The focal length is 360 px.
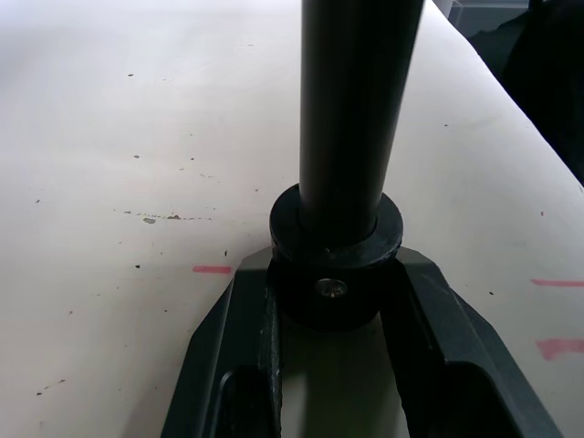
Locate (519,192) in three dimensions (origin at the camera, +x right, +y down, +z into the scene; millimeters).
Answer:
(84, -8, 132)

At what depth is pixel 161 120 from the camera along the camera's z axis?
0.164m

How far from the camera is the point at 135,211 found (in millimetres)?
123

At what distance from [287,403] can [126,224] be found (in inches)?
3.03

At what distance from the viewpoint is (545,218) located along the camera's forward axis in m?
0.122

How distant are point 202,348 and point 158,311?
39 mm

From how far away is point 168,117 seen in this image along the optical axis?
0.167m

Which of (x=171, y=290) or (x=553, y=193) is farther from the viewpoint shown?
(x=553, y=193)

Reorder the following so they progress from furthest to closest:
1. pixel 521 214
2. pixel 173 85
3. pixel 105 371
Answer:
1. pixel 173 85
2. pixel 521 214
3. pixel 105 371

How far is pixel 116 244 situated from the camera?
0.113 m

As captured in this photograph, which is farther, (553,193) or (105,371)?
(553,193)

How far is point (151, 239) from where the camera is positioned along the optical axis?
11.5 centimetres

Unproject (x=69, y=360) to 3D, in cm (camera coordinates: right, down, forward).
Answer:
(-5.4, 3.6, 8.7)

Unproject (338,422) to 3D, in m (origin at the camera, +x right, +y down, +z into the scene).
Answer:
(0.010, 0.046, 0.078)

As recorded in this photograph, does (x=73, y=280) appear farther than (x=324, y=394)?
Yes

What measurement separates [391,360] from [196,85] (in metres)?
0.167

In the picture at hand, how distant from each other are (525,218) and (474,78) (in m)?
0.117

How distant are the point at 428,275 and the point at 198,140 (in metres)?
0.115

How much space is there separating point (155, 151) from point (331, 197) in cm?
10.7

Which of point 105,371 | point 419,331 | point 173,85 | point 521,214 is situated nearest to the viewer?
point 419,331

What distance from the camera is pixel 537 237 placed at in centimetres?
11.6

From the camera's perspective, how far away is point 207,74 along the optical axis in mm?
200

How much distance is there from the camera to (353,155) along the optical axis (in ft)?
0.192
